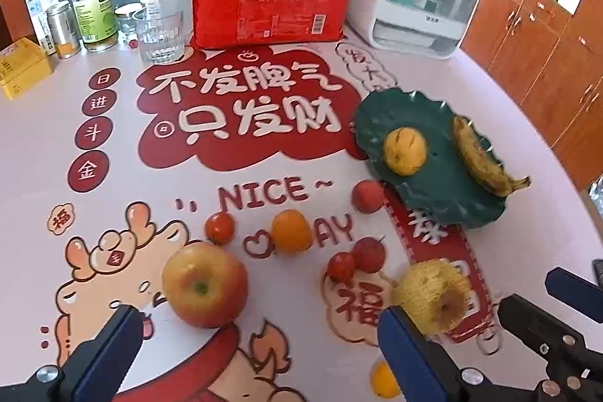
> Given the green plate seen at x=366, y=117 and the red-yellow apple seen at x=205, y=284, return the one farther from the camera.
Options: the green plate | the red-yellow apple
the green plate
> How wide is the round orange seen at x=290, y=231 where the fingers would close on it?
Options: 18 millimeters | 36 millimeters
36 millimeters
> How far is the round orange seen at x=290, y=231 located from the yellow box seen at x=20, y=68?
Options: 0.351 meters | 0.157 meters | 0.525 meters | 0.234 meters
0.525 meters
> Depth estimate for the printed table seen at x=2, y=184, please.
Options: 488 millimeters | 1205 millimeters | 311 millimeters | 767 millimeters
311 millimeters
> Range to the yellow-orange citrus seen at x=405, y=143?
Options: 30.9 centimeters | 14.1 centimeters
30.9 centimeters
